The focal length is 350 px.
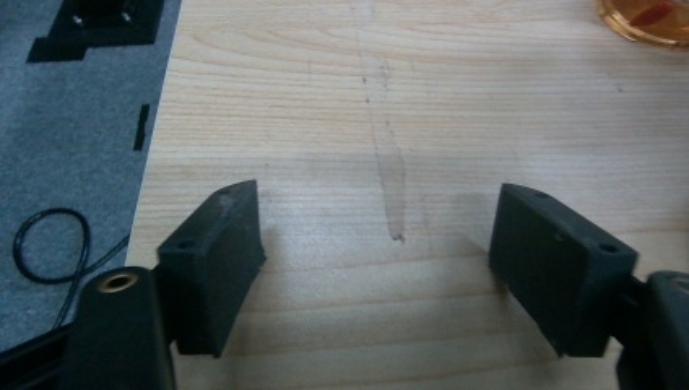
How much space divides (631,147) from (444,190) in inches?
2.79

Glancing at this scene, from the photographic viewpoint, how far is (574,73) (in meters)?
0.140

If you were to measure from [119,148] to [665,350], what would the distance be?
1.026m

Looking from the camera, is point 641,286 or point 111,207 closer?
point 641,286

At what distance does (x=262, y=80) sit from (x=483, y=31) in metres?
0.096

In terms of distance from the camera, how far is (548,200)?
7.9 cm

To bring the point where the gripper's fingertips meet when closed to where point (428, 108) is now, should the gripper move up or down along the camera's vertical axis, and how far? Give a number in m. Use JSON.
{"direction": "up", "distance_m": 0.040}

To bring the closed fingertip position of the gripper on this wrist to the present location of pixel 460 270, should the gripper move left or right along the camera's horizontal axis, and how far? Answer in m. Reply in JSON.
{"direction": "right", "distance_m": 0.025}

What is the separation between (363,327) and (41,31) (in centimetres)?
142.4

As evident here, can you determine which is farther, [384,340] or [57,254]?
[57,254]

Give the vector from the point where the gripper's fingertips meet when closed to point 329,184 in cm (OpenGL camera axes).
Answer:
(-1.5, 1.1, -0.3)

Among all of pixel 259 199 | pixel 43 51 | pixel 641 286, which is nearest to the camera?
pixel 641 286

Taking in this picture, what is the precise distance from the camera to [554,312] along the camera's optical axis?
7.0 cm

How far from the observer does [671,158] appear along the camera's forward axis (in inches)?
4.79

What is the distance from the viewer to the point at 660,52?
145 mm

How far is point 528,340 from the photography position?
0.092 metres

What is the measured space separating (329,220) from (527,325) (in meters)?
0.062

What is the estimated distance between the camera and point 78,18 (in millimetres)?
1053

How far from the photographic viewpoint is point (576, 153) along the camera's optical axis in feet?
0.402

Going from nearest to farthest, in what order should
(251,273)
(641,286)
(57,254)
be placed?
(641,286)
(251,273)
(57,254)

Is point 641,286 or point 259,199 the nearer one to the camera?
point 641,286

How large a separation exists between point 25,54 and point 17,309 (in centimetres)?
74.7

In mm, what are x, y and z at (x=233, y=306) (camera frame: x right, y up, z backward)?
(-23, -23, -73)

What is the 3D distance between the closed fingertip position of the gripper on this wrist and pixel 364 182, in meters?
0.012

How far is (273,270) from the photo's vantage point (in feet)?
0.339

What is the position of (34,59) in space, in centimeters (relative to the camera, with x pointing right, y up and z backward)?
(-88.5, 39.0, -100.2)

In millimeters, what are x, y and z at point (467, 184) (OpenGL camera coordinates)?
(41, 4, -117)
